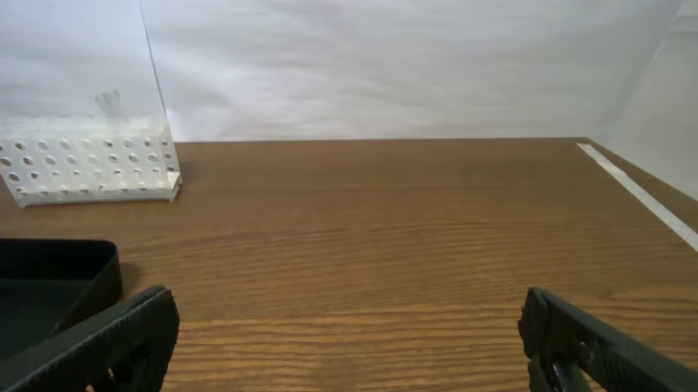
Input: How much approach distance remains between the fingertips and the black tray seen at (59, 272)? No need to be exact.
Output: 176 millimeters
Input: The black tray seen at (59, 272) — left of the gripper or not?
Output: yep
